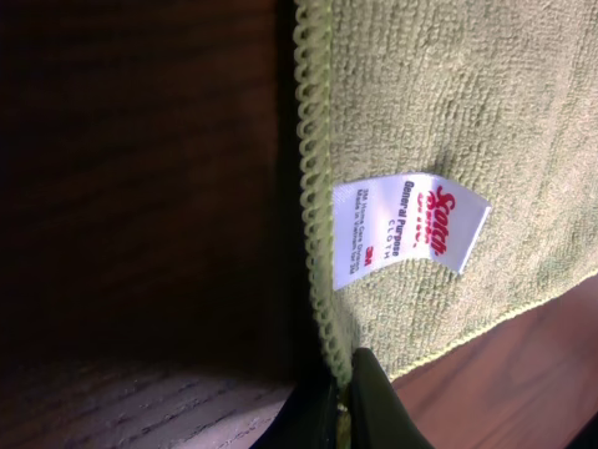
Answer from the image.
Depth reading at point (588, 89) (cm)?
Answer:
10.5 cm.
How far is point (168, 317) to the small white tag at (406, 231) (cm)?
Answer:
5.1 cm.
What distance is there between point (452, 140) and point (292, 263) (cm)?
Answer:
4.4 cm.
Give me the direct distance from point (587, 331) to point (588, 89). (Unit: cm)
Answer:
14.9 cm.
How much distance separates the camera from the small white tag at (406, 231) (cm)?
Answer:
8.8 cm.
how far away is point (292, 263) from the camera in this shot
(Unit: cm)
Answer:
8.0 cm.
